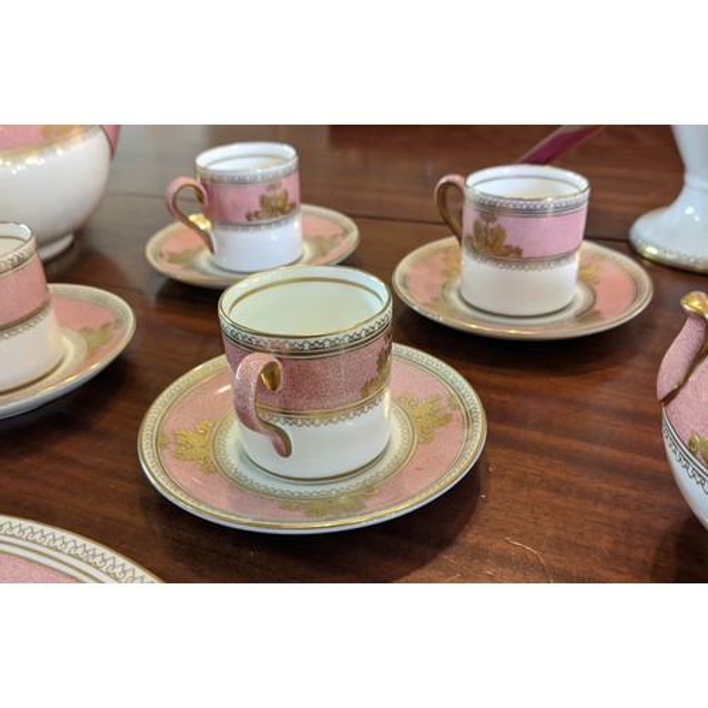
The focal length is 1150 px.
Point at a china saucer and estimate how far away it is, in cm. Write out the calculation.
Location: (285, 506)
Opposite edges: (143, 466), (483, 441)
Apparent size = sqrt((483 - 143)^2 + (466 - 441)^2) = 341 px
Real size ≈ 11.8 cm
Distance from the camera = focal length * real size / apparent size = 1150 * 11.8 / 341 = 39.8 cm
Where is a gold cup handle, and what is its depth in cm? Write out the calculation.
Location: (248, 392)
Opposite edges: (249, 354), (281, 456)
Apparent size = sqrt((281 - 249)^2 + (456 - 354)^2) = 107 px
Real size ≈ 3.4 cm
Distance from the camera = focal length * real size / apparent size = 1150 * 3.4 / 107 = 36.5 cm
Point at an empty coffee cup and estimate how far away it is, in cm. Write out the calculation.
Location: (309, 368)
Opposite edges: (298, 266), (323, 479)
Apparent size = sqrt((323 - 298)^2 + (479 - 266)^2) = 214 px
Real size ≈ 7.1 cm
Distance from the camera = focal length * real size / apparent size = 1150 * 7.1 / 214 = 38.2 cm
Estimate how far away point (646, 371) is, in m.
0.46
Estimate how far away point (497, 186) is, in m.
0.52
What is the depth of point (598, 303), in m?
0.50
